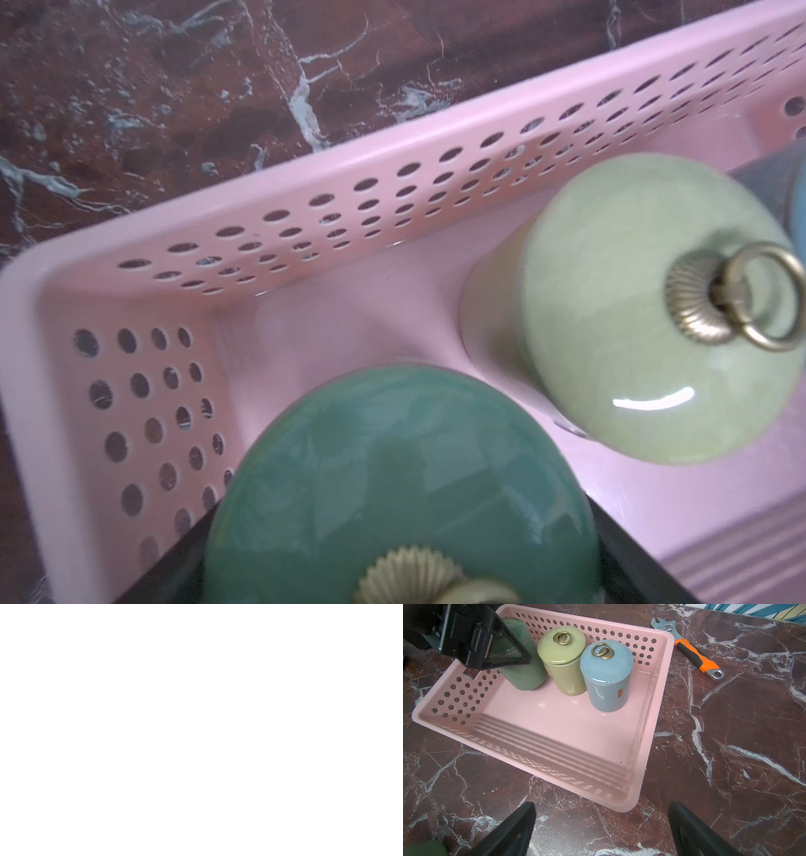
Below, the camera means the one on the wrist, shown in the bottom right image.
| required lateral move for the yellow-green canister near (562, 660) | left |
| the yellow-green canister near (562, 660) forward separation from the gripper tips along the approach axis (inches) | 6.8 |
